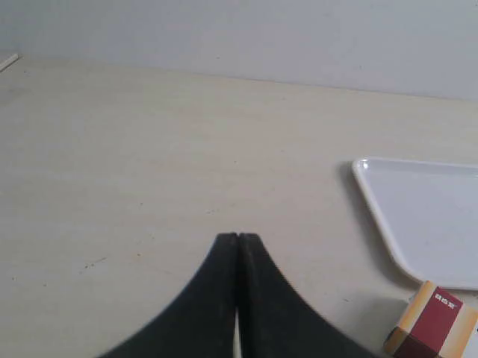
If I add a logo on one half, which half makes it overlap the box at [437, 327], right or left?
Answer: right
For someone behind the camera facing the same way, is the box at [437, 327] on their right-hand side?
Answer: yes
